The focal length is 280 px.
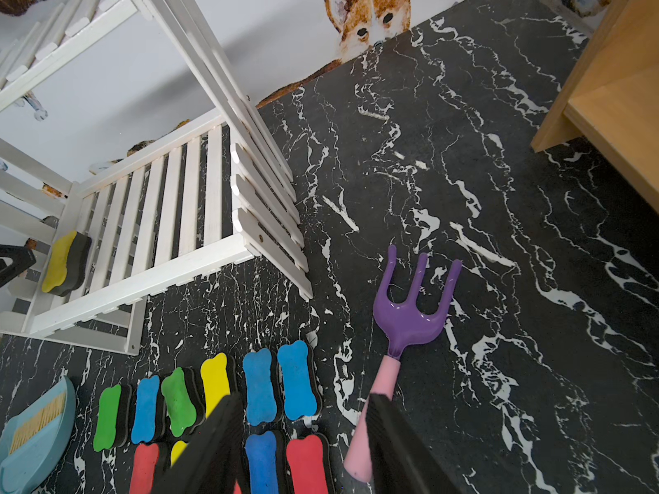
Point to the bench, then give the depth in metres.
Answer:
[244, 236], 0.222 metres

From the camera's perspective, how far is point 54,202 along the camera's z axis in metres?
0.342

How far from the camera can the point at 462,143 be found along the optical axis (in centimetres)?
37.4

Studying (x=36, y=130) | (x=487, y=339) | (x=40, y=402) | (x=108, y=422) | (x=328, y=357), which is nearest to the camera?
(x=487, y=339)

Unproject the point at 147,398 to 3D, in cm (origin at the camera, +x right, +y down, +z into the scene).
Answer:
(-24.0, 18.5, 34.0)

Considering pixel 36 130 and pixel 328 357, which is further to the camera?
pixel 36 130

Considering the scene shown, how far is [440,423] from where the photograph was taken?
26.1 cm

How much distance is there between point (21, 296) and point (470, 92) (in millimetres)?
607

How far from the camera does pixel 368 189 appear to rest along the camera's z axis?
0.390m

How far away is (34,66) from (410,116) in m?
0.409

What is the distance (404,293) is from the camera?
0.317 meters

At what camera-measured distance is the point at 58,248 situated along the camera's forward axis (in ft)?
0.982

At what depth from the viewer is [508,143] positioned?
354mm

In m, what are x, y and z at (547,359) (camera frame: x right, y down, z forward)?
(0.188, 0.092, 0.260)

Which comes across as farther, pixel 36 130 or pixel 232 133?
pixel 36 130

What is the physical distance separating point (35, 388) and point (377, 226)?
62.6 centimetres

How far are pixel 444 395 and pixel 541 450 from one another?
0.074 metres

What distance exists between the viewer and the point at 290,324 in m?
0.341
